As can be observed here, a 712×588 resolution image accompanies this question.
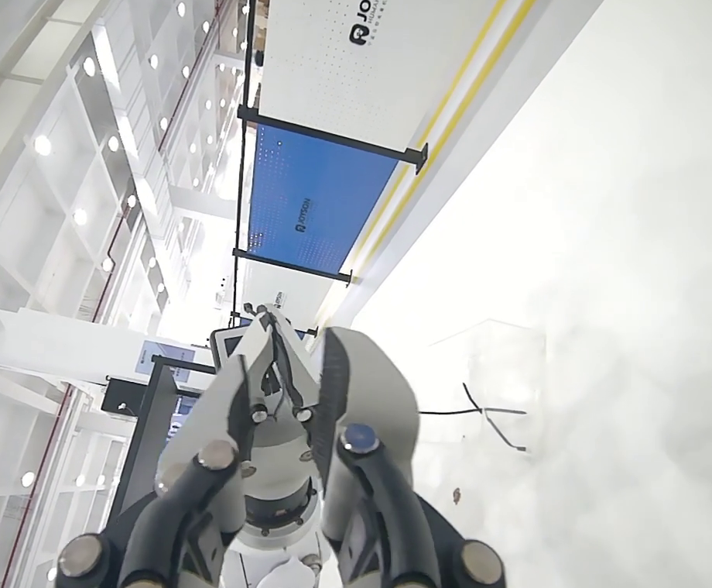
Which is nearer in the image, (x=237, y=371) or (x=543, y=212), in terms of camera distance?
(x=237, y=371)

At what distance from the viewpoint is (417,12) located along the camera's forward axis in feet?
5.733

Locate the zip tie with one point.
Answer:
(451,414)

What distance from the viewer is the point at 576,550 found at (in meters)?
0.217

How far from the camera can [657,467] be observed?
0.632 feet

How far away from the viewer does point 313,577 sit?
0.897 feet

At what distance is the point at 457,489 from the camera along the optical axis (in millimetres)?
340

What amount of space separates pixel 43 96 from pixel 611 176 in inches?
160.16

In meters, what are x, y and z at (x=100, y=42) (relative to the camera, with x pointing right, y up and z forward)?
(-2.578, 2.571, 3.607)

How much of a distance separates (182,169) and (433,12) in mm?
4714

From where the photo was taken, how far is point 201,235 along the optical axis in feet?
18.353

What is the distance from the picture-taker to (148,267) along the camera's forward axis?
5.210 meters

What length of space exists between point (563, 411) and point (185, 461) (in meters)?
0.255

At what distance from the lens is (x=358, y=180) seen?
231.3 centimetres

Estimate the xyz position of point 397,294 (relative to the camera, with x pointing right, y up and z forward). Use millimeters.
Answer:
(59, -9, 608)

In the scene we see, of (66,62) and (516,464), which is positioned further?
(66,62)

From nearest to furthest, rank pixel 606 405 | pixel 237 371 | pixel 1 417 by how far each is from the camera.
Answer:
1. pixel 237 371
2. pixel 606 405
3. pixel 1 417

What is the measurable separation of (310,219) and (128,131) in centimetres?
326.9
